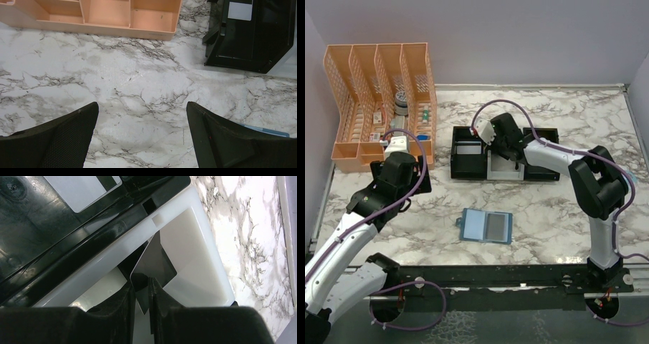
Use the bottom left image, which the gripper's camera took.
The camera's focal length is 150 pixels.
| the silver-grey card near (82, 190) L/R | left |
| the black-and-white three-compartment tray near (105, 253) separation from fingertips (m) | 0.074 |
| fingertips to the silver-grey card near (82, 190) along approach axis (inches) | 2.1 |
